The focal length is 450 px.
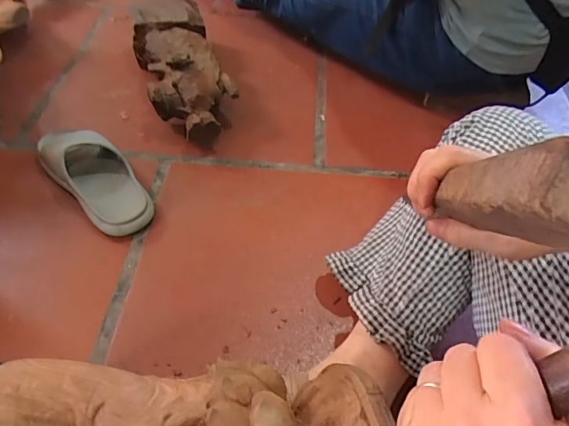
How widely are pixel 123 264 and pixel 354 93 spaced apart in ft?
1.755

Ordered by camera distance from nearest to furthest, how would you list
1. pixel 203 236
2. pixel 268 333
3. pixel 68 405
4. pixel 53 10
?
pixel 68 405 → pixel 268 333 → pixel 203 236 → pixel 53 10

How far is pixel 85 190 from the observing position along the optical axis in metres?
0.647

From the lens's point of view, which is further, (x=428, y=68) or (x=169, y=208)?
(x=428, y=68)

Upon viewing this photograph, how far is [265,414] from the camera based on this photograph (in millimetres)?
284

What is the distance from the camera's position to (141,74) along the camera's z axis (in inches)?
34.16

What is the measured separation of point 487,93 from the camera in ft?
2.607

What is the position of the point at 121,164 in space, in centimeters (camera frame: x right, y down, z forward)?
(-24.8, -7.5, 69.1)

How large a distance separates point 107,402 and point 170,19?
0.722 meters

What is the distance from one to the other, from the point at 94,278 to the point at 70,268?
38mm

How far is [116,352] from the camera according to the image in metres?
0.533

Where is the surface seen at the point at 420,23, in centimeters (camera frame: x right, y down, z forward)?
(21.6, -30.0, 71.7)

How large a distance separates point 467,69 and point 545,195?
661 mm

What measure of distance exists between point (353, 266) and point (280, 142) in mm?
293

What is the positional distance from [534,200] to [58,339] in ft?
1.811

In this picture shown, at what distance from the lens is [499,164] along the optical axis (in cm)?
20.7

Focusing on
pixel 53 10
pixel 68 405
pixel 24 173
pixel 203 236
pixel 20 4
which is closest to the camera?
pixel 68 405

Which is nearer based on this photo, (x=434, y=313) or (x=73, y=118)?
(x=434, y=313)

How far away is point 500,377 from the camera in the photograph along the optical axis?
0.205 m

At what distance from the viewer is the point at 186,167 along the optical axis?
732mm

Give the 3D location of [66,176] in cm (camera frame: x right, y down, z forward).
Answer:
(-31.3, -5.2, 65.0)

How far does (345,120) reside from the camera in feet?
2.750

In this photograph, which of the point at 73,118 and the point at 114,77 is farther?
the point at 114,77
